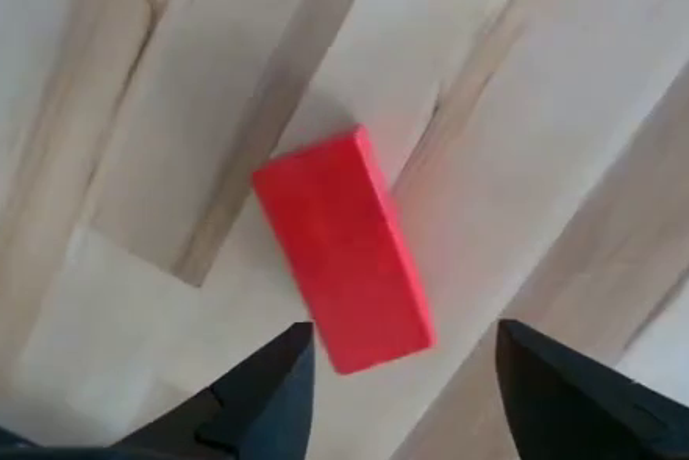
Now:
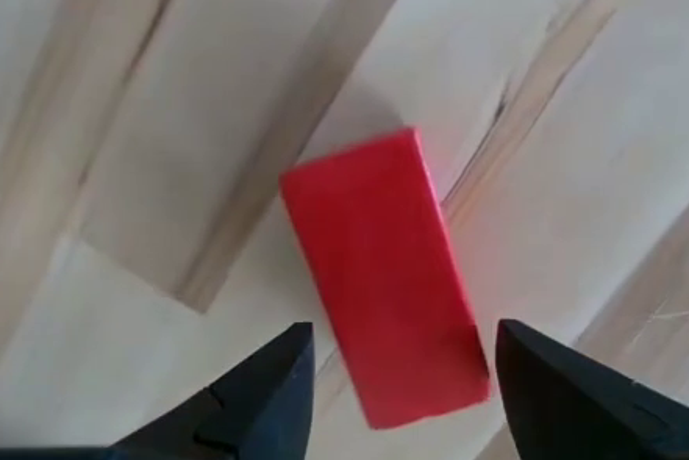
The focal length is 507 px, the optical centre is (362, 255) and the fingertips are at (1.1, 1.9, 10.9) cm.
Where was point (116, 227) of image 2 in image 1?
[122, 216]
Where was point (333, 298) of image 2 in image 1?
[303, 272]
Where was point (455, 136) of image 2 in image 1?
[401, 130]
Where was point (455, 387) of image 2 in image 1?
[405, 336]
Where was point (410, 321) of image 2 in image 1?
[365, 287]
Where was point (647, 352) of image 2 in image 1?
[571, 307]
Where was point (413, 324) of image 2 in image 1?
[368, 289]
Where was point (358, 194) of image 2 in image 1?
[318, 186]
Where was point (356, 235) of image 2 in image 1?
[318, 219]
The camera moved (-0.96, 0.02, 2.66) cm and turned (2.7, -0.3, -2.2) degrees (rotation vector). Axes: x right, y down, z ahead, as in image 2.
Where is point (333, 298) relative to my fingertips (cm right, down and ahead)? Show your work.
Match in image 1: (303, 272)
Lens distortion: small
Corrected for the turn = (303, 272) rotated by (-2.7, 0.3, 2.2) degrees = (304, 294)
Parallax in x = 304 - 333 = -29 px
Pixels from centre = 304 - 362 = -58 px
Depth = (focal length * move right - pixels from centre * move ahead) / parallax = (507 * (-0.96) - (-58) * 2.66) / (-29) = (-486.72 - (-154.28)) / (-29) = -332.44 / (-29) = 11.5 cm
Right of the camera = (x - centre x) * depth / focal length = (333 - 362) * 11.5 / 507 = -0.7 cm
Down from the camera = (y - centre y) * depth / focal length = (298 - 255) * 11.5 / 507 = 1.0 cm
From the fingertips = (right, down, depth) - fingertips = (-0.7, 1.0, 11.5) - (1.1, 1.9, 10.9) = (-1.8, -0.9, 0.6) cm
Between the fingers? maybe
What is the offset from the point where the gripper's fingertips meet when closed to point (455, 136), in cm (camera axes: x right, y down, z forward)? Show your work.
Match in image 1: (401, 130)
Lens distortion: small
Corrected for the turn = (401, 130) rotated by (-2.7, 0.3, 2.2) degrees = (408, 157)
Parallax in x = 408 - 455 = -47 px
Pixels from centre = 408 - 362 = 46 px
Depth = (focal length * move right - pixels from centre * move ahead) / parallax = (507 * (-0.96) - 46 * 2.66) / (-47) = (-486.72 - 122.36) / (-47) = -609.08 / (-47) = 13.0 cm
Right of the camera = (x - centre x) * depth / focal length = (455 - 362) * 13.0 / 507 = 2.4 cm
Down from the camera = (y - centre y) * depth / focal length = (136 - 255) * 13.0 / 507 = -3.1 cm
From the fingertips = (right, down, depth) - fingertips = (2.4, -3.1, 13.0) - (1.1, 1.9, 10.9) = (1.3, -5.0, 2.1) cm
Between the fingers? no
